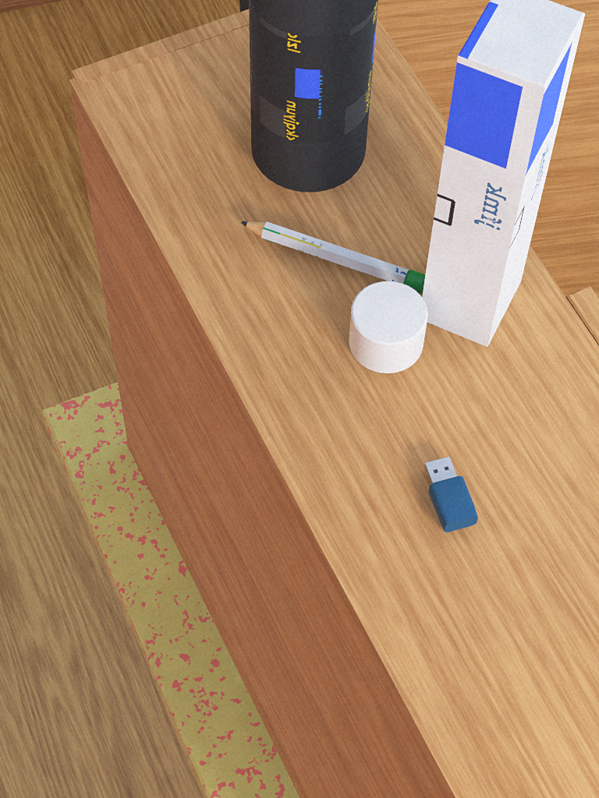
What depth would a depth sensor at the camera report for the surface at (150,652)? It's 114.5 cm away.
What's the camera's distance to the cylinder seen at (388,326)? Looks like 75.8 cm.
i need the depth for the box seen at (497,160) The camera is 66.9 cm from the box seen at (497,160).
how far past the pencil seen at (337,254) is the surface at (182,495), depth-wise by 26.0 cm
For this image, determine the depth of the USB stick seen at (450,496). Depth: 73.4 cm.
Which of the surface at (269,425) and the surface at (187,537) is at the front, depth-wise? The surface at (269,425) is the nearer one.
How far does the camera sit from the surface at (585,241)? The surface at (585,241) sits about 117.1 cm away.
